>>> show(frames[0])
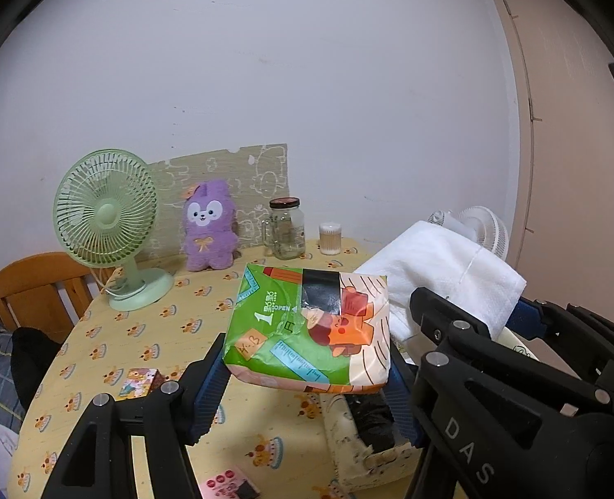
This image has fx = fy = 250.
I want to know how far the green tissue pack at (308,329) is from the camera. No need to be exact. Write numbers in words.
Ten centimetres
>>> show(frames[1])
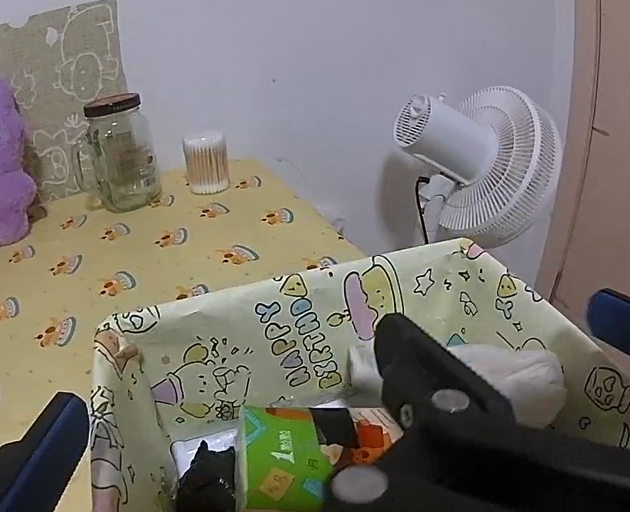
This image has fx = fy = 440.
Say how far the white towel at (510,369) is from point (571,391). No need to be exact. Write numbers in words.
Four centimetres
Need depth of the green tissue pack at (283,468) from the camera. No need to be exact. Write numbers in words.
Fifteen centimetres
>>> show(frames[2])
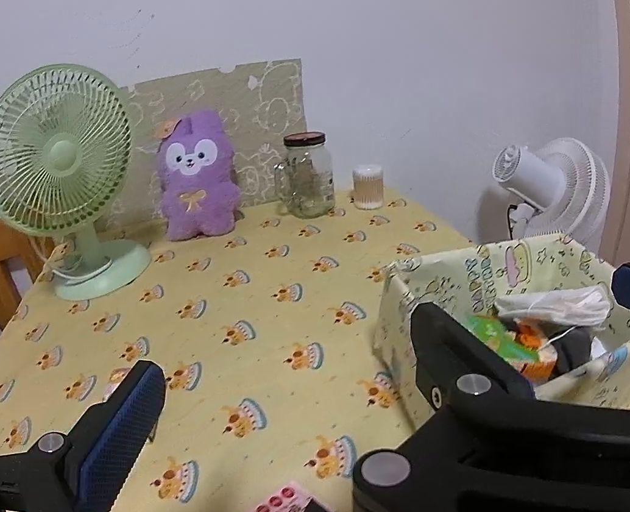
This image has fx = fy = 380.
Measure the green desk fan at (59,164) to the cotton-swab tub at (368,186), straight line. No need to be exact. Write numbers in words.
Fifty centimetres
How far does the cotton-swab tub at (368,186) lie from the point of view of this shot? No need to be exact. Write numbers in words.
Sixty-six centimetres
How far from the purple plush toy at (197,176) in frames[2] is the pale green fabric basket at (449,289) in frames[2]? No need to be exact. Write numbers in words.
Forty-five centimetres
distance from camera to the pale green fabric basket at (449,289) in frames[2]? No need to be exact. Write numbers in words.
Thirty centimetres
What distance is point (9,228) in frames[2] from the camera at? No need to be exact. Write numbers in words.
Fifty-seven centimetres
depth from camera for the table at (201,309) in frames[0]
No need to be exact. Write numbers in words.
Forty-three centimetres
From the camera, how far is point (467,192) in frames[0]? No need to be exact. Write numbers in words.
Eighty-three centimetres
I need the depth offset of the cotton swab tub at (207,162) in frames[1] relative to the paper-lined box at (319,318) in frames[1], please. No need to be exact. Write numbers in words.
Thirty-three centimetres
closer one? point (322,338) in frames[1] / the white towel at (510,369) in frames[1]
The white towel at (510,369) in frames[1]
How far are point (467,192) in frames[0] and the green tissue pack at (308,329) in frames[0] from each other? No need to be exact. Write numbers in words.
Ninety-nine centimetres
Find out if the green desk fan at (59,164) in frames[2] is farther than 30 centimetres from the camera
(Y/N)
Y
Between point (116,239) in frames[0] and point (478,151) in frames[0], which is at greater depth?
Point (478,151) in frames[0]
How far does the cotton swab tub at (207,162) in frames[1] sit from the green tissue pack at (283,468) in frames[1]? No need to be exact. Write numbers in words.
Forty-five centimetres
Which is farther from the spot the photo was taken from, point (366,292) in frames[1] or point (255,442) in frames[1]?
Point (366,292) in frames[1]
